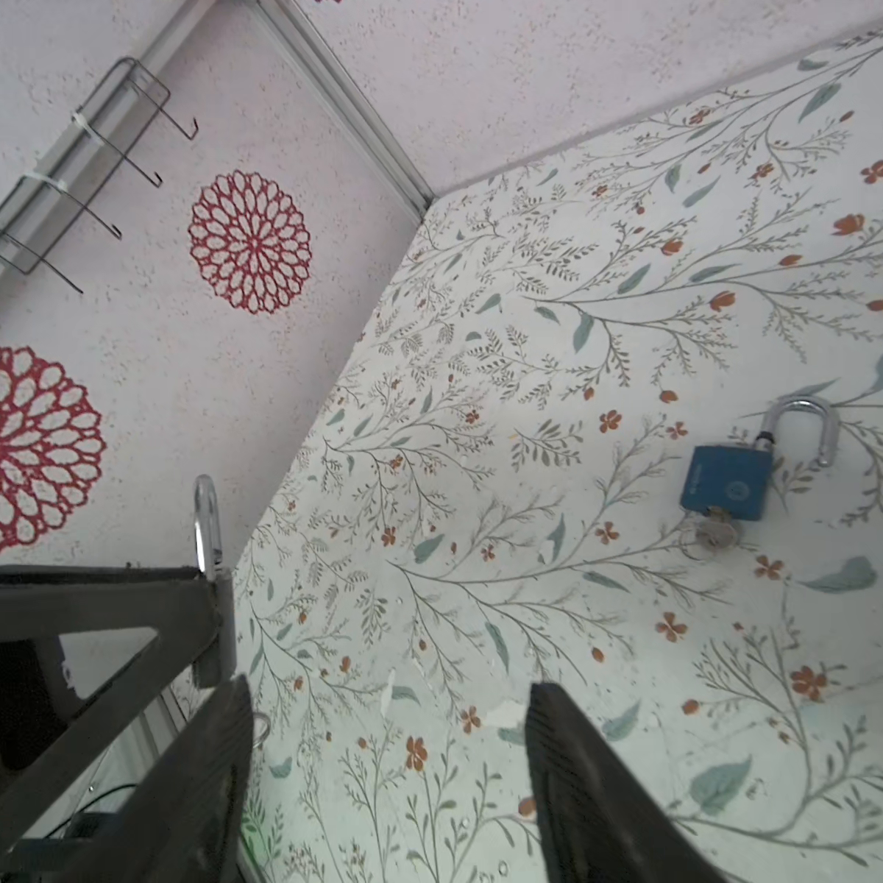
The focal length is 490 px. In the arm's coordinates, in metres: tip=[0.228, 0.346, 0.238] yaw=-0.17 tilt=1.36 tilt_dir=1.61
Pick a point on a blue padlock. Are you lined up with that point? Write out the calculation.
Blue padlock: at (730, 473)
Going straight down, the gripper lands at: (746, 855)
Offset right in the picture ≈ 0.069 m, after correcting for the viewing angle (in raw pixels, the point is left of the landing spot)
Offset up in the picture ≈ 0.145 m
Picture right, in the arm's axes = (cos(yaw), sin(yaw)) = (cos(-0.17), sin(-0.17)) = (0.986, -0.169)
Picture up, in the arm's axes = (-sin(yaw), cos(yaw)) = (0.169, 0.986)
Move = offset right × picture right + offset up × picture up = 0.069 × (0.986, -0.169) + 0.145 × (0.169, 0.986) = (0.093, 0.131) m
New position = tip + move = (0.228, 0.346) + (0.093, 0.131) = (0.321, 0.477) m
Length of the move = √(0.093² + 0.131²) = 0.161 m
Lined up (within 0.02 m)? 0.161 ≥ 0.02, so no
